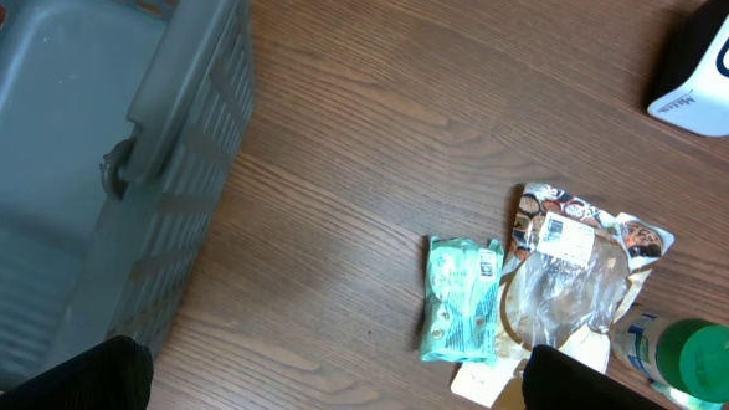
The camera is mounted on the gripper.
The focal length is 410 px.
Does the part of the grey basket at x=76, y=72 fall inside the right half of the frame?
No

In a selfie-style mirrored version of this photo, is the grey basket at x=76, y=72 on the left side?
No

